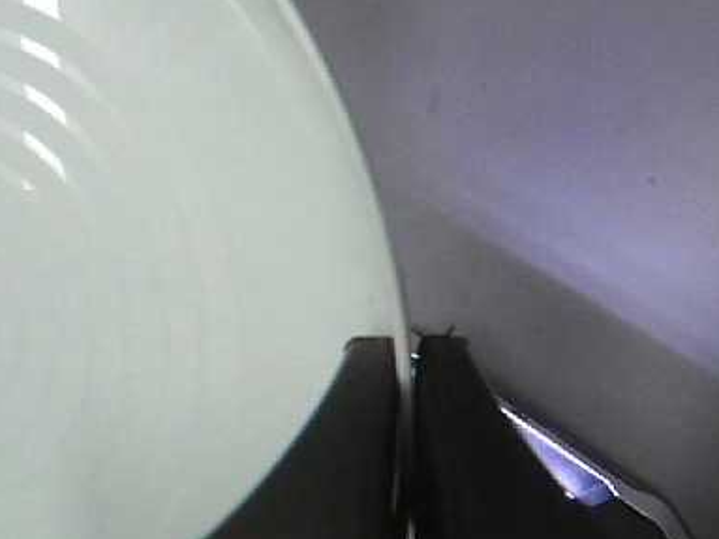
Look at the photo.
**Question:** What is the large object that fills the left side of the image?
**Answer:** A white plate

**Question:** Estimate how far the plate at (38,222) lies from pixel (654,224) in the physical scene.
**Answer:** roughly 96.4 cm

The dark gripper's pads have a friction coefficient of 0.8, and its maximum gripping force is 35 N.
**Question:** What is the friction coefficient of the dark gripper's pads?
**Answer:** The friction coefficient of the gripper's pads is 0.8.

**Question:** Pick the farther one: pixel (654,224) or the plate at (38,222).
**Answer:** pixel (654,224)

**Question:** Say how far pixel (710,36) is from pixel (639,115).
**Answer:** roughly 11.6 cm

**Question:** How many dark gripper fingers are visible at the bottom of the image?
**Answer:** Two

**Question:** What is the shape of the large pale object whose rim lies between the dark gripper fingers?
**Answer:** Round

